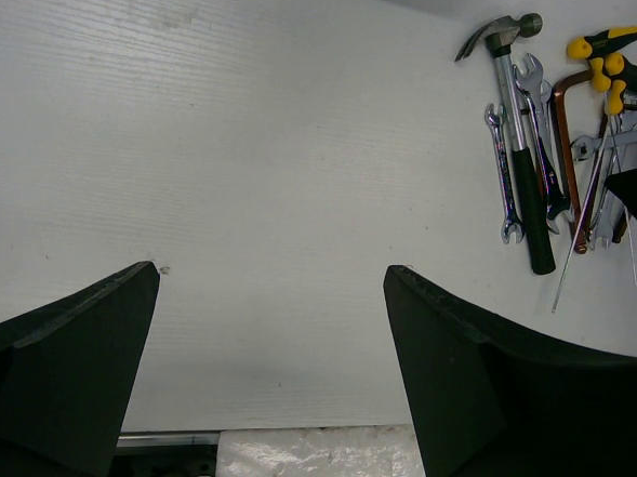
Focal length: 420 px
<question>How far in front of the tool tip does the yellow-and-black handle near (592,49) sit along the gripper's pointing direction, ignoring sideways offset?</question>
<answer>The forward offset of the yellow-and-black handle near (592,49) from the gripper's fingertips along the tool axis is 293 mm.</answer>
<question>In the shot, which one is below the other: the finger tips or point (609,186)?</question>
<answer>In the shot, the finger tips are below point (609,186).</answer>
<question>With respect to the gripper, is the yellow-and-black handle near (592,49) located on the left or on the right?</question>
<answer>To center on the yellow-and-black handle near (592,49), the arm must translate right.</answer>
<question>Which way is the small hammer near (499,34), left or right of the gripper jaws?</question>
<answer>In this image, the small hammer near (499,34) sits on the gripper's right.</answer>
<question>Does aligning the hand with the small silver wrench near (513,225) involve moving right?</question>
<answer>yes</answer>
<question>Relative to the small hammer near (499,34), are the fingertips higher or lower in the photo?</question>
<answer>In the photo, the fingertips appear lower than the small hammer near (499,34).</answer>
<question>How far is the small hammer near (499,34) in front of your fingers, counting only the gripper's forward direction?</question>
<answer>Ignoring sideways offset, the small hammer near (499,34) is ahead of the fingertips along the approach axis by 273 mm.</answer>
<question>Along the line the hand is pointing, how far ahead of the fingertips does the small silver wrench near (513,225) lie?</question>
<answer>The forward distance from the fingertips along the gripper's pointing direction to the small silver wrench near (513,225) is 175 mm.</answer>
